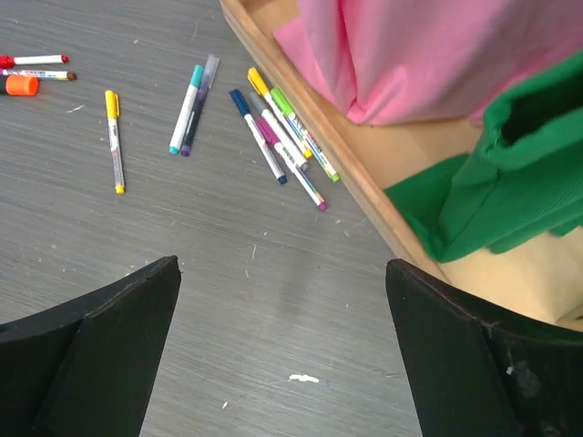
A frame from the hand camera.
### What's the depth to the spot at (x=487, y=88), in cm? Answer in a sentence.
In this image, the depth of the spot at (x=487, y=88) is roughly 34.9 cm.

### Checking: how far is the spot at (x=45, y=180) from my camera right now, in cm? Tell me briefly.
The depth of the spot at (x=45, y=180) is 45.8 cm.

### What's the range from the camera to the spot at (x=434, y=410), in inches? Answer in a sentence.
The distance between the lens and the spot at (x=434, y=410) is 4.0 in.

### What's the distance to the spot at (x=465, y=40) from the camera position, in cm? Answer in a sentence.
From where the picture was taken, the spot at (x=465, y=40) is about 27.9 cm away.

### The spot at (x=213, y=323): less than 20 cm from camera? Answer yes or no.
No.

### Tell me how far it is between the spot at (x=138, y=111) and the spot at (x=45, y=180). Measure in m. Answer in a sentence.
In the real scene, the spot at (x=138, y=111) and the spot at (x=45, y=180) are separated by 0.149 m, point to point.

